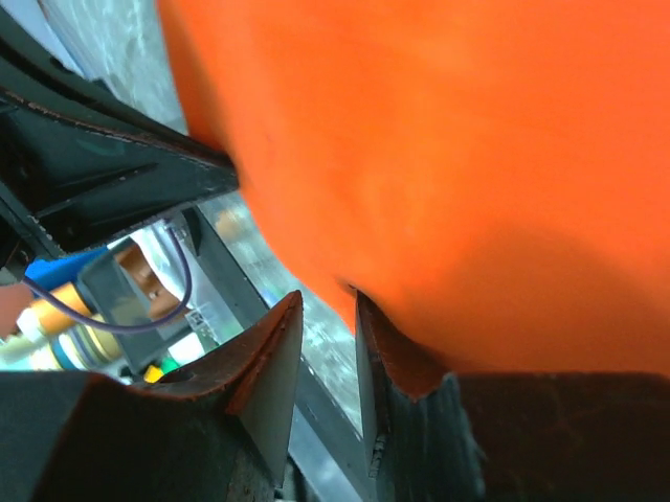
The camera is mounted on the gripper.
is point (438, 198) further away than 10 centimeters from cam no
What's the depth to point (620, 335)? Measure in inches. 2.6
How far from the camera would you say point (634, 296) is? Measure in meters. 0.062
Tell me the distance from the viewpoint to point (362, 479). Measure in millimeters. 323
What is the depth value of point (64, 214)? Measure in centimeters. 17.3
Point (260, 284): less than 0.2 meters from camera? no
